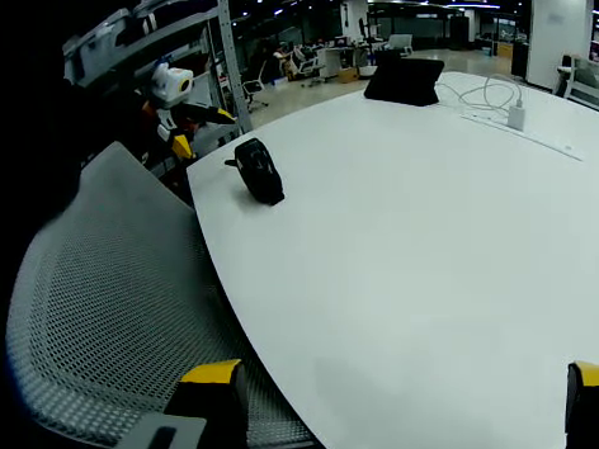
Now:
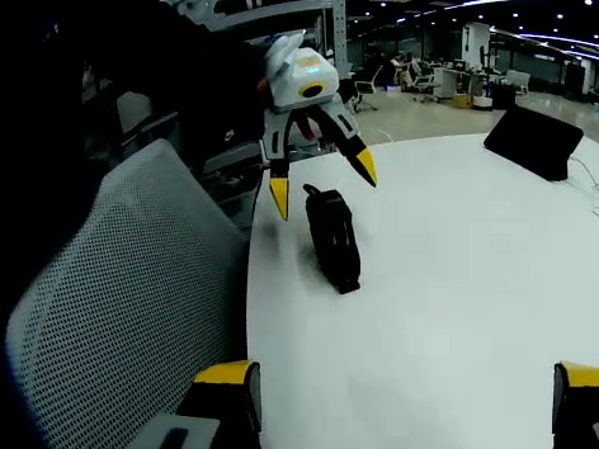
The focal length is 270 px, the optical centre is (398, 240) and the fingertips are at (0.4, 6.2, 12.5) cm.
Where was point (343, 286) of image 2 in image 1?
[272, 201]
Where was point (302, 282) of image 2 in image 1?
[239, 209]
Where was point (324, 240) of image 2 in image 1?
[249, 169]
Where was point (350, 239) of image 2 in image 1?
[271, 166]
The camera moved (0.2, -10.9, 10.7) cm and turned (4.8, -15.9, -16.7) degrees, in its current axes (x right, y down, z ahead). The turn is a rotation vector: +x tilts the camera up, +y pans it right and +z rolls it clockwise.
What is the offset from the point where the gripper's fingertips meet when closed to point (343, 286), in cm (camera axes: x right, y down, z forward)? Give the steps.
In image 1: (272, 201)
Lens distortion: too large to triangulate
Depth ~ 28.4 cm
Right of the camera ~ -6.0 cm
Down from the camera ~ 5.0 cm
Offset = (right, down, depth) - fingertips = (-6.0, 5.0, 28.4) - (0.4, 6.2, 12.5) = (-6.4, -1.2, 15.9) cm
Between the fingers? no
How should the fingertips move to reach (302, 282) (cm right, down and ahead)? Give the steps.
In image 1: (239, 209)
Lens distortion: too large to triangulate
Depth ~ 30.0 cm
Right of the camera ~ -11.3 cm
Down from the camera ~ 4.9 cm
Offset = (right, down, depth) - fingertips = (-11.3, 4.9, 30.0) - (0.4, 6.2, 12.5) = (-11.7, -1.3, 17.5) cm
Between the fingers? no
